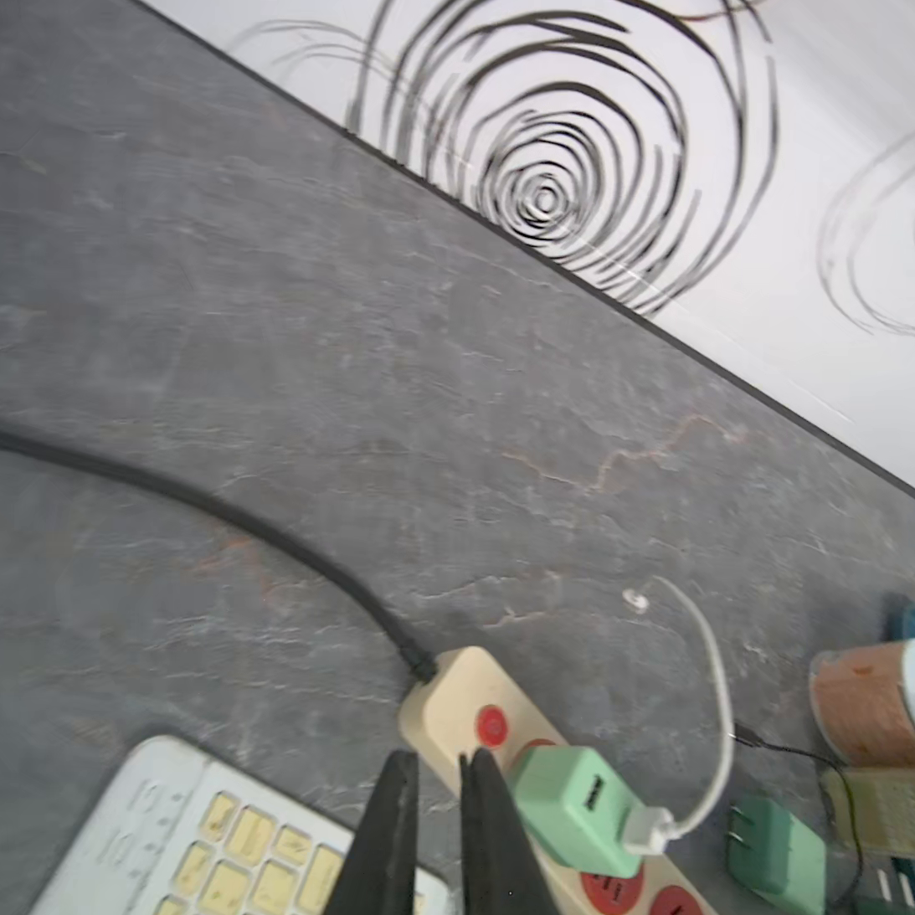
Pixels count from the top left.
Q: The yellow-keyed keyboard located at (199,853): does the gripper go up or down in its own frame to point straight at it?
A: down
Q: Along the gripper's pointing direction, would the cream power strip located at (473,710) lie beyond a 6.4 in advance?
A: nope
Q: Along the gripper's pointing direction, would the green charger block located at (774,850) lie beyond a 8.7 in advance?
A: nope
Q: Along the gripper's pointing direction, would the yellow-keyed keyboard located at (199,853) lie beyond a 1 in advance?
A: yep
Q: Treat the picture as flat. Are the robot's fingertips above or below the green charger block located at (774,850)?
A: above
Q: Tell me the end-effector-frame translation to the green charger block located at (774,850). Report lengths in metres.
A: 0.179 m right, then 0.229 m down, then 0.116 m forward
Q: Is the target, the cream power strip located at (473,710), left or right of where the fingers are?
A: right
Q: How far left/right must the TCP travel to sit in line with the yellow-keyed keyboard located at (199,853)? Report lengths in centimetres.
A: 9.1 cm left
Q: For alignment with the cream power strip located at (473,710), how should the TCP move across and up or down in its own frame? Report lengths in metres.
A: 0.014 m right, then 0.124 m down
